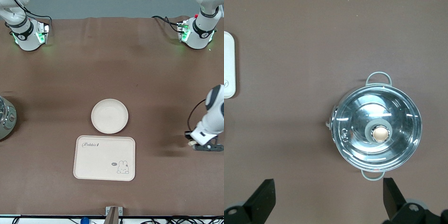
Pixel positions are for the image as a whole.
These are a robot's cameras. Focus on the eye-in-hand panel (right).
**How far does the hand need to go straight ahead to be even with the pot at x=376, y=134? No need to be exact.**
28 cm

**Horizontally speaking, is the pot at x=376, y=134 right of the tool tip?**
Yes

